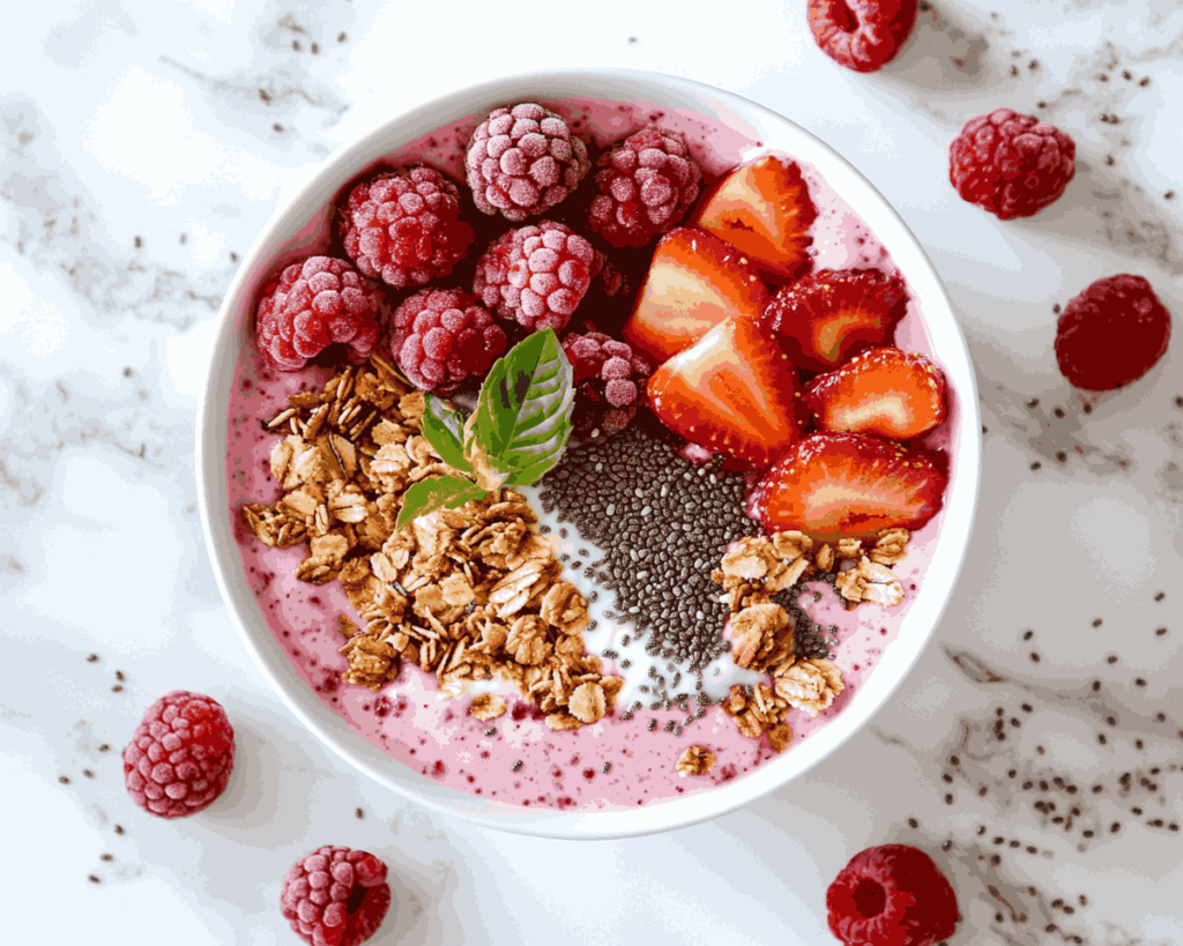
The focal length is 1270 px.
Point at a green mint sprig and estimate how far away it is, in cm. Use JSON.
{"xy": [499, 429], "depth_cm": 22.1}
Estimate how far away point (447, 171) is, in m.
0.230
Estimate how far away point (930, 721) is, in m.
0.255
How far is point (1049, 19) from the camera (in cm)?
25.4
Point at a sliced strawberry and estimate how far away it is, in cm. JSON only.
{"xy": [848, 486], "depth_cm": 23.0}
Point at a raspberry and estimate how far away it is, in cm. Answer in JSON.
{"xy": [406, 228], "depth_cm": 22.0}
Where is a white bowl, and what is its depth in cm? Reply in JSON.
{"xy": [309, 236], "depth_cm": 22.7}
